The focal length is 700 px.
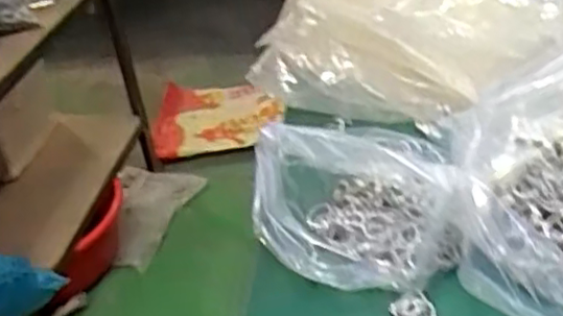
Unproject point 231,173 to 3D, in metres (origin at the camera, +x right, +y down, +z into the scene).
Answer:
(-0.130, 0.041, 1.825)

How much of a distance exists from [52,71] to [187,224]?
33.56 inches

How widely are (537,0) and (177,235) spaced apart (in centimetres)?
106.3

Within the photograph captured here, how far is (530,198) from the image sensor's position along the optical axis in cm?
51.1

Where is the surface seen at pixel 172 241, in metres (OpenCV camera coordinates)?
(-0.252, 0.194, 1.628)

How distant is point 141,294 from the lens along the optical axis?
1.510 meters

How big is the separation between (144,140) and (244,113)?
30.0 cm

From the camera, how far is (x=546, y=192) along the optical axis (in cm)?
50.2

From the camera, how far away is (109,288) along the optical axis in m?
1.516

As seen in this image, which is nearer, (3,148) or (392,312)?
(392,312)

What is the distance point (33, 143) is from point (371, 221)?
1.188 metres

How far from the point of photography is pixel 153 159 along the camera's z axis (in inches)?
73.87

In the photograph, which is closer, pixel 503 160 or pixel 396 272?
pixel 396 272

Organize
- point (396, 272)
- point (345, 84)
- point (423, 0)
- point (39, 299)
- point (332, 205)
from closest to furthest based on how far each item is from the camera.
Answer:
point (396, 272) < point (332, 205) < point (345, 84) < point (423, 0) < point (39, 299)

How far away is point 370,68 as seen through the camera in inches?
27.86

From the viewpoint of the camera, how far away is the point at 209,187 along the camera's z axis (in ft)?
5.921

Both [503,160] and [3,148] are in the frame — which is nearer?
[503,160]

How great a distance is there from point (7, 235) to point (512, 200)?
1.245m

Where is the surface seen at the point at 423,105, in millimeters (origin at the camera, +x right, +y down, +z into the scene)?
(139, -51, 691)

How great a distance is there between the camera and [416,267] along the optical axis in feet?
1.594

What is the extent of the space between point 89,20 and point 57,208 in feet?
3.271

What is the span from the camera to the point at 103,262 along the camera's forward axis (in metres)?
1.499

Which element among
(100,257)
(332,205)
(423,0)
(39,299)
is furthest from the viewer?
(100,257)
